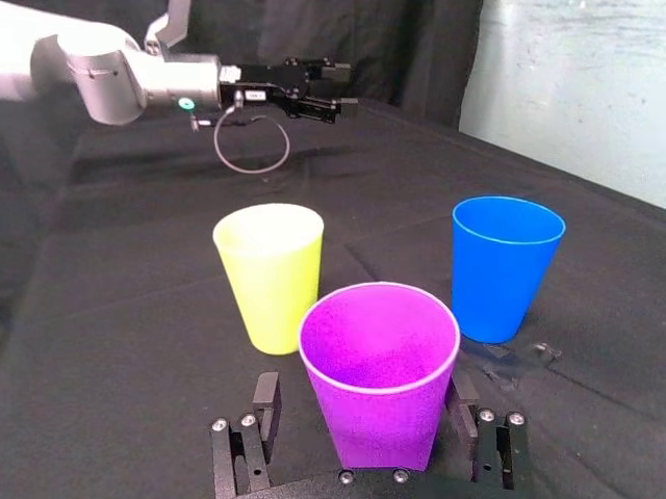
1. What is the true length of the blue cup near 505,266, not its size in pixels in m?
~0.094 meters
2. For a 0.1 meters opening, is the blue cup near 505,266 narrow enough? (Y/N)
Y
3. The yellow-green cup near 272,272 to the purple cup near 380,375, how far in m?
~0.077 meters
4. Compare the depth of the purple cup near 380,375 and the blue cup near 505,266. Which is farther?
the blue cup
